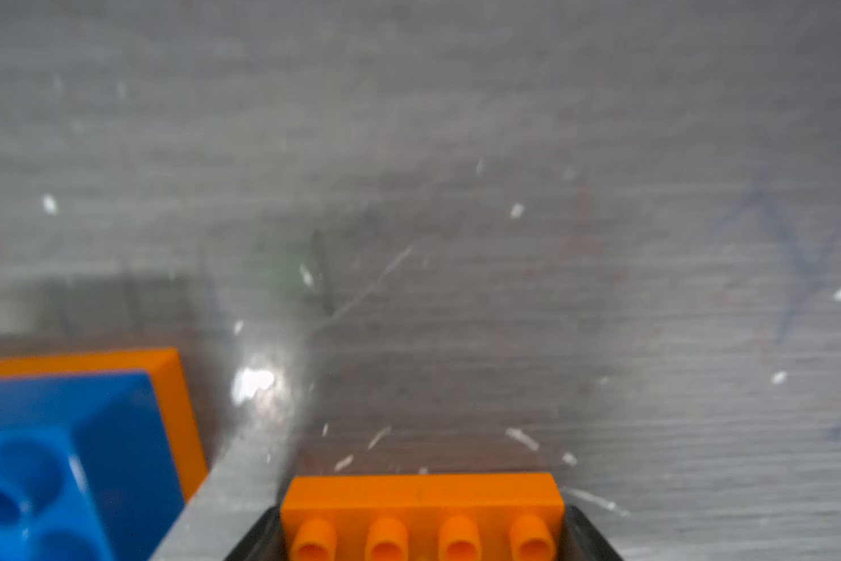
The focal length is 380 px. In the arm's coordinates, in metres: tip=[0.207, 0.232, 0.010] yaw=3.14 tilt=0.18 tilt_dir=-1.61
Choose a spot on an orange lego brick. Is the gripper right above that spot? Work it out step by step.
Orange lego brick: at (402, 547)
Going straight down, the gripper lands at: (437, 524)
Gap right in the image: about -0.008 m
Gap up in the image: about 0.008 m, ignoring height (the point only appears below the landing spot because of the viewpoint)
Image right, in the arm's axes = (cos(yaw), sin(yaw)) = (cos(3.14), sin(3.14)) = (-1.000, 0.002)
Image up, in the arm's axes = (-sin(yaw), cos(yaw)) = (-0.002, -1.000)
Move = gap right * image right + gap up * image up = -0.008 * (-1.000, 0.002) + 0.008 * (-0.002, -1.000) = (0.008, -0.008) m
Goal = tip + move = (0.207, 0.232) + (0.008, -0.008) = (0.215, 0.224) m
Distance to move = sqrt(0.008^2 + (-0.008)^2) = 0.011 m
Lined up (within 0.02 m)? 0.011 < 0.02, so yes
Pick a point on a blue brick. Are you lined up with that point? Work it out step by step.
Blue brick: at (46, 502)
Going straight down, the gripper lands at: (437, 524)
Gap right in the image: about -0.057 m
Gap up in the image: about 0.035 m
Image right, in the arm's axes = (cos(yaw), sin(yaw)) = (cos(3.14), sin(3.14)) = (-1.000, 0.002)
Image up, in the arm's axes = (-sin(yaw), cos(yaw)) = (-0.002, -1.000)
Move = gap right * image right + gap up * image up = -0.057 * (-1.000, 0.002) + 0.035 * (-0.002, -1.000) = (0.057, -0.035) m
Goal = tip + move = (0.207, 0.232) + (0.057, -0.035) = (0.264, 0.197) m
Distance to move = sqrt(0.057^2 + (-0.035)^2) = 0.067 m
Lined up (within 0.02 m)? 0.067 >= 0.02, so no
